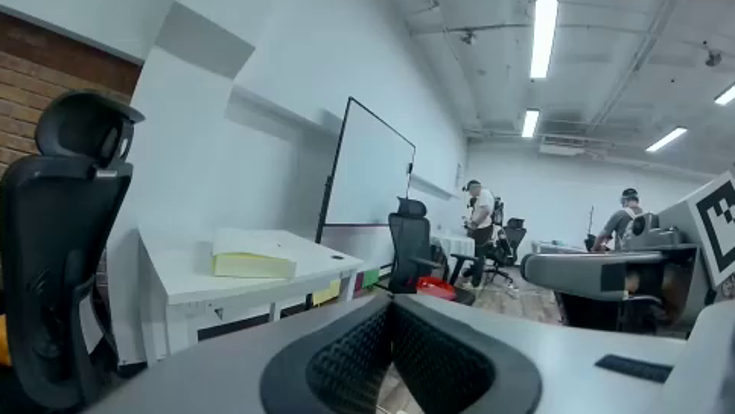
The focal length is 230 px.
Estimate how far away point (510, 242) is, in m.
3.42
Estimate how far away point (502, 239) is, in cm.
328.8
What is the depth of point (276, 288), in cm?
62.0
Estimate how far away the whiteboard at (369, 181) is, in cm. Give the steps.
Physical span ≈ 87.2 cm
Opposite edges: (362, 225), (381, 120)
Apparent span = sqrt((381 - 362)^2 + (225 - 120)^2) = 107 px
Distance = focal length * physical span / apparent span = 230 * 87.2 / 107 = 187.4 cm
